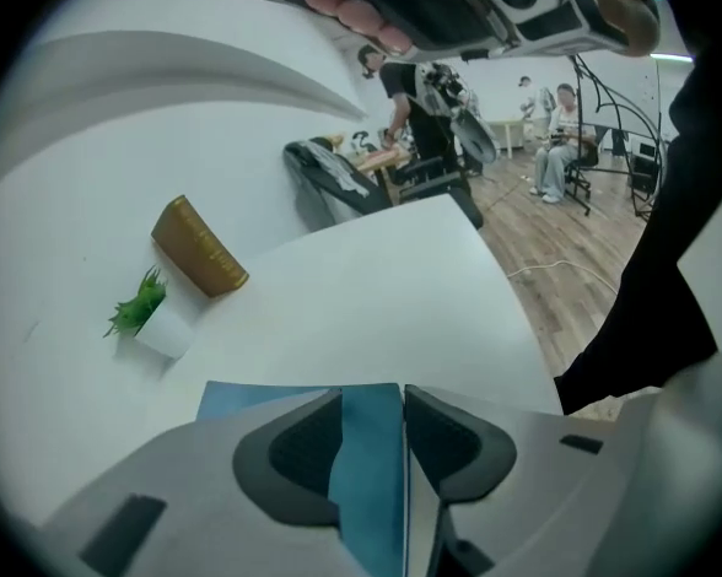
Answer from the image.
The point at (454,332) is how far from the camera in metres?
0.139 meters
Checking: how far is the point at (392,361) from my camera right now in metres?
0.142 meters
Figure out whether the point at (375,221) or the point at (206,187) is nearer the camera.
the point at (375,221)
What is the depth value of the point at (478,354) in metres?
0.118 meters
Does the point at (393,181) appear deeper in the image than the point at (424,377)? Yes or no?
yes
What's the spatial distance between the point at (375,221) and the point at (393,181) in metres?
2.364 meters
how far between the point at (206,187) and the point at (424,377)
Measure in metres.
0.713 meters
